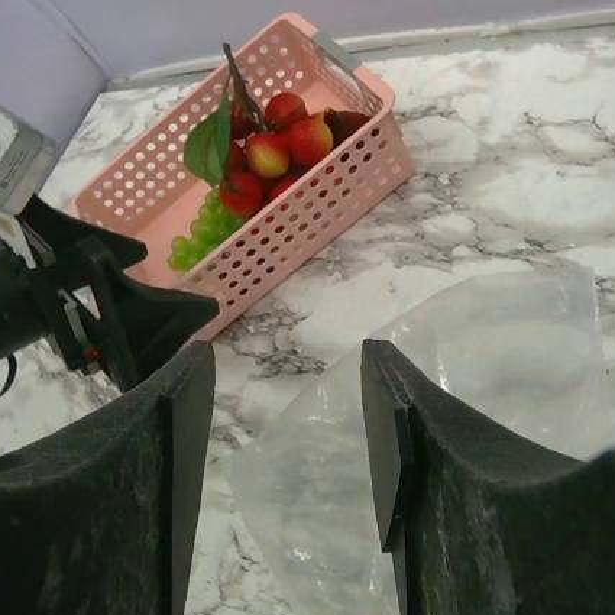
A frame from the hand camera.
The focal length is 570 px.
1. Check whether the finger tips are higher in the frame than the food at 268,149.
no
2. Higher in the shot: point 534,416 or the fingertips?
the fingertips
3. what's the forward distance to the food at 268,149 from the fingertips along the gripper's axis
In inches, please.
11.6 inches
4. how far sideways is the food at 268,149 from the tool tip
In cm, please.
2.5 centimetres to the left
